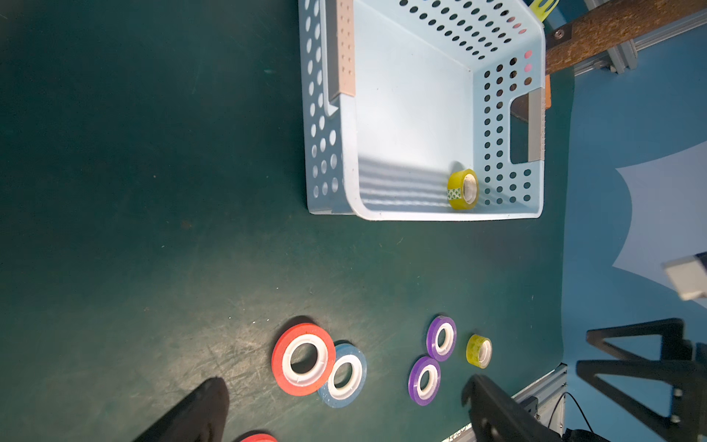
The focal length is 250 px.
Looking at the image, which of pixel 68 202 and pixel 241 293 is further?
pixel 241 293

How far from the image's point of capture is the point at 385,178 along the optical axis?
0.262 m

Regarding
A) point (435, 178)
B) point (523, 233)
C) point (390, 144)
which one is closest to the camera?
point (390, 144)

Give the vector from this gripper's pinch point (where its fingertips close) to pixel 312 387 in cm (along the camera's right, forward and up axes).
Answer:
(-3.2, 11.6, -7.3)

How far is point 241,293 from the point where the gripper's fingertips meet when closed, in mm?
122

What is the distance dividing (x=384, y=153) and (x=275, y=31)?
13.4cm

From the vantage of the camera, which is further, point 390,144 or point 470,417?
point 390,144

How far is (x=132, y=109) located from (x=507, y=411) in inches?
8.87

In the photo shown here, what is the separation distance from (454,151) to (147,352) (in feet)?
1.190

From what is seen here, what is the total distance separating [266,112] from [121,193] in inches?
4.18

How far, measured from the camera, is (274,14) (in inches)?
7.61

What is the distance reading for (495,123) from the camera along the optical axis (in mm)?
325

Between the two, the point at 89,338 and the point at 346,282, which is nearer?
the point at 89,338

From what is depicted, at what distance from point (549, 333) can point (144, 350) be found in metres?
0.714

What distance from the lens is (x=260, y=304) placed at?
0.194 metres

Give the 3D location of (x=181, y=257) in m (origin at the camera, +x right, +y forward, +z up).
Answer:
(-0.112, 0.164, -0.015)

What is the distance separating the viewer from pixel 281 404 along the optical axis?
207mm

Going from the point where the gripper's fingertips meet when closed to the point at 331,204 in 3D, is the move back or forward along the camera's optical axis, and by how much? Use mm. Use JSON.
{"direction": "forward", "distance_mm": 81}

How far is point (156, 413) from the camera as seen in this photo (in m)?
0.159

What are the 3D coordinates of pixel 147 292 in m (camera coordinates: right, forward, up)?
(-0.127, 0.155, -0.035)

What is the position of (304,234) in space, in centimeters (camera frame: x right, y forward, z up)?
(-3.9, 21.4, -0.1)

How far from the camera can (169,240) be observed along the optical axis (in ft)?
0.527

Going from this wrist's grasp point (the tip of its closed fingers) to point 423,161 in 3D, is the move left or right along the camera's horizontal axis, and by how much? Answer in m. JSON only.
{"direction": "right", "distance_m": 0.088}

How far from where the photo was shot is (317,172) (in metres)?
0.197

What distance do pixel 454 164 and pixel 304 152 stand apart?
21.4cm

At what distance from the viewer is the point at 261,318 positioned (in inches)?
7.69

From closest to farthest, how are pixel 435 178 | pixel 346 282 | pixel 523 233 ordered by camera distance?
1. pixel 346 282
2. pixel 435 178
3. pixel 523 233
